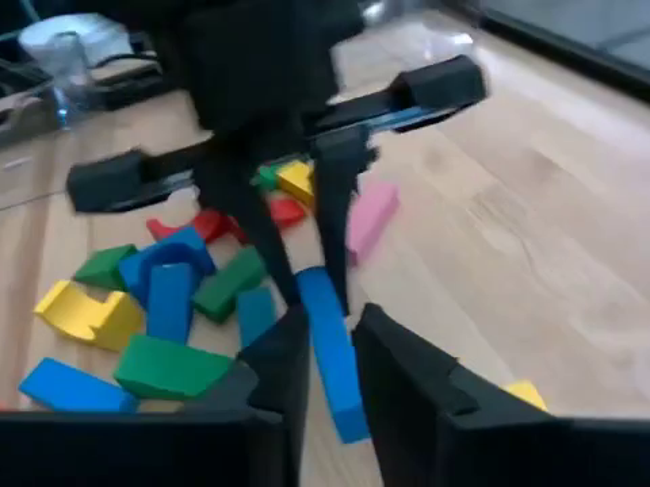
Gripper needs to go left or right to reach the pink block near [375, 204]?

right

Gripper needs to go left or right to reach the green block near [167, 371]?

left

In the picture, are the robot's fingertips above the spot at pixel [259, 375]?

Yes

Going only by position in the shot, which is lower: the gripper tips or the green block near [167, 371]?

The green block near [167, 371]

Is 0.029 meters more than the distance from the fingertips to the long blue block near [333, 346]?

No

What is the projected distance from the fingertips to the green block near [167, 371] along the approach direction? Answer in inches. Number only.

4.7

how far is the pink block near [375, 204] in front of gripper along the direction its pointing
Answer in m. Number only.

0.224

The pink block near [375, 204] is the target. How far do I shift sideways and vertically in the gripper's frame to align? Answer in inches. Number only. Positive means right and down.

1.9, 1.3

